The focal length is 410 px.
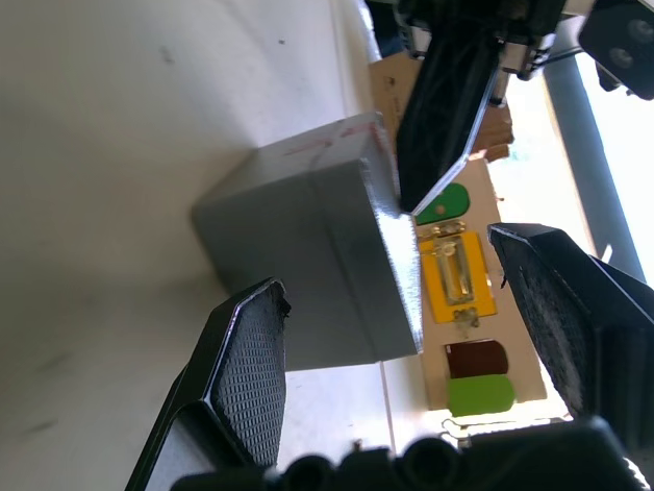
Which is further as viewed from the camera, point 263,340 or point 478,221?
point 478,221

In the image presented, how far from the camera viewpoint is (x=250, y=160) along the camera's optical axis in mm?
163

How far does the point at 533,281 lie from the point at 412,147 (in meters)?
0.076

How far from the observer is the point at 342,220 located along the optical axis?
11.5cm

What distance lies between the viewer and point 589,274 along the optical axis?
6.6 cm

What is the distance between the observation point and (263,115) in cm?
19.7

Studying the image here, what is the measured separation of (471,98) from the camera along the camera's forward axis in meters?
0.137

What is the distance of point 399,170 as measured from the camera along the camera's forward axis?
144 millimetres

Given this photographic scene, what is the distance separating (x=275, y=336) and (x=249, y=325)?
0.64 inches

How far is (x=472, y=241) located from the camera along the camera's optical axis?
0.469 m

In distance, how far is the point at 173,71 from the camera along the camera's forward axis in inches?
5.25

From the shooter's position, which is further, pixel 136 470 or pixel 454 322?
pixel 454 322

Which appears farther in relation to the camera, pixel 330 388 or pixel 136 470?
pixel 330 388

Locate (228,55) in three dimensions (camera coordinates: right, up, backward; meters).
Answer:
(-0.042, 0.082, -0.173)

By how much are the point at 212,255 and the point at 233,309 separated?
0.170 feet

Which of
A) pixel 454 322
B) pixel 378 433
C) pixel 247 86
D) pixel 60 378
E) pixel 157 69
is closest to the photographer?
pixel 60 378

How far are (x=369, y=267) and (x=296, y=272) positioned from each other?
0.074 feet

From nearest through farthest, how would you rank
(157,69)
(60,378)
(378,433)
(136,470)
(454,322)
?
(136,470), (60,378), (157,69), (378,433), (454,322)

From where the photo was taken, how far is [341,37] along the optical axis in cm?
42.1

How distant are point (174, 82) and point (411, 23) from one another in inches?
3.59

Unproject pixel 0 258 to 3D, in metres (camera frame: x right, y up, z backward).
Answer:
(-0.062, -0.002, -0.076)

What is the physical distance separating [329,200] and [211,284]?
0.160ft

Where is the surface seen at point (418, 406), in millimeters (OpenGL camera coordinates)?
(96, -168, -427)
